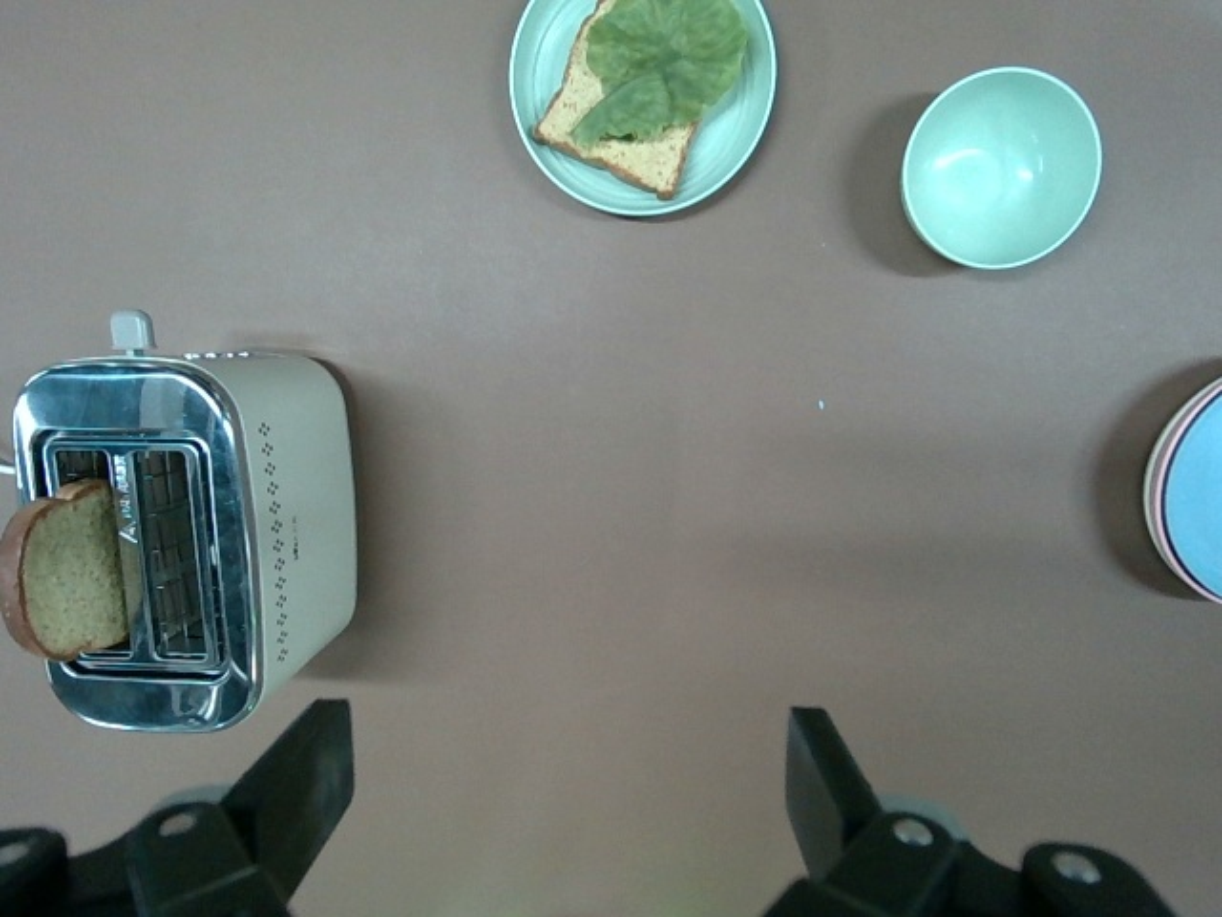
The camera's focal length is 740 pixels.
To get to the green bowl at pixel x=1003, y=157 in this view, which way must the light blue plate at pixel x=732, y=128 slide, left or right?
right
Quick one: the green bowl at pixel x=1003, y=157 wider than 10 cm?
yes
